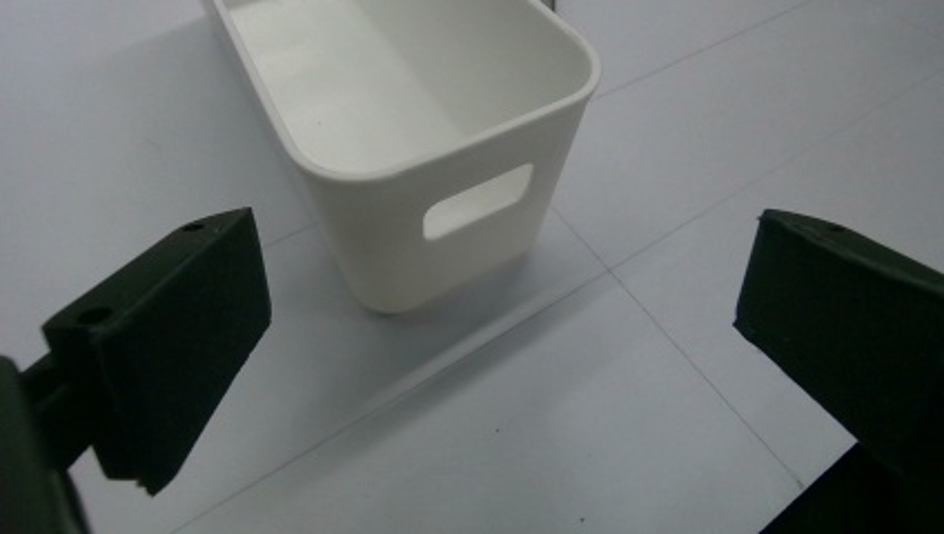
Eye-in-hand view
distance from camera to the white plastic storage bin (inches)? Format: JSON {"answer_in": 9.9}
